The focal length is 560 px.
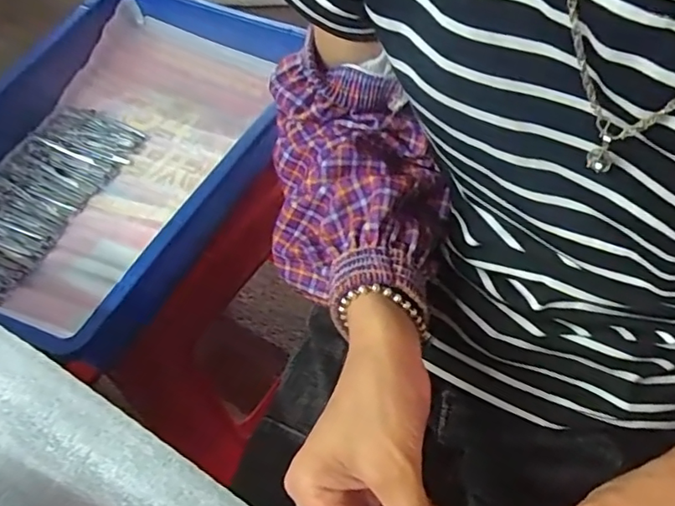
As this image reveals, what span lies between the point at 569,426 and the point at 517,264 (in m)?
0.109

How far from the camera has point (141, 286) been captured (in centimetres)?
46.4

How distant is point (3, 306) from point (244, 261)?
0.715 feet

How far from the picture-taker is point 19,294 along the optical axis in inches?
21.21

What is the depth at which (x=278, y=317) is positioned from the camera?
1064 mm

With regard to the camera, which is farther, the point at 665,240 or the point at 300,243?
the point at 300,243

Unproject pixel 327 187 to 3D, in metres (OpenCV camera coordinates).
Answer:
(-0.005, -0.039, 0.339)

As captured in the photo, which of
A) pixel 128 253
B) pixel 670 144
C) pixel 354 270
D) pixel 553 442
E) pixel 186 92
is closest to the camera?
pixel 670 144

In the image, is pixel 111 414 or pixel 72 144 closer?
pixel 111 414

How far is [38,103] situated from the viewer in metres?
0.636

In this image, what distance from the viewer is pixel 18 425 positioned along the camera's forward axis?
1.033 feet

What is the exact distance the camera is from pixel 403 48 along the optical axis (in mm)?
272

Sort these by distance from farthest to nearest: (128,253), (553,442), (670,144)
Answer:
(128,253), (553,442), (670,144)

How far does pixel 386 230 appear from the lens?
1.047 ft

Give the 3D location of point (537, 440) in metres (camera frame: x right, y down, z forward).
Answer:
(0.127, 0.119, 0.345)

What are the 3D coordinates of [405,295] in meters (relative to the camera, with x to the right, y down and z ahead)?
(0.038, 0.024, 0.305)

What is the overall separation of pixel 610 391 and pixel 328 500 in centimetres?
19.2

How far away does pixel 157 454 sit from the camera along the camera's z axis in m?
0.305

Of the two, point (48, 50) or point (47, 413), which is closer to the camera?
point (47, 413)

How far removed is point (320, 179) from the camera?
0.353 meters

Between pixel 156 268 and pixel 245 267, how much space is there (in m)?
0.148

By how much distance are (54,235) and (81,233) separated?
25 millimetres

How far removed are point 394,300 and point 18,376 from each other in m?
0.217
